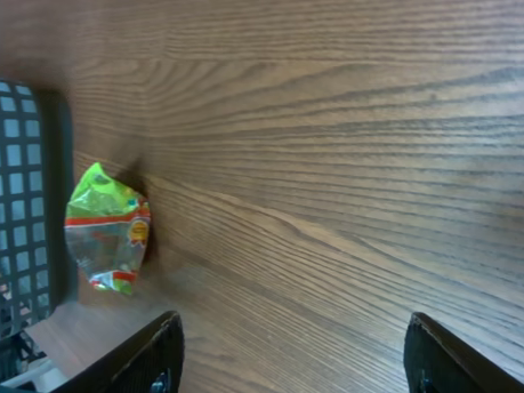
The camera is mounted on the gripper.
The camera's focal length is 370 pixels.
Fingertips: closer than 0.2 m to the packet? nope
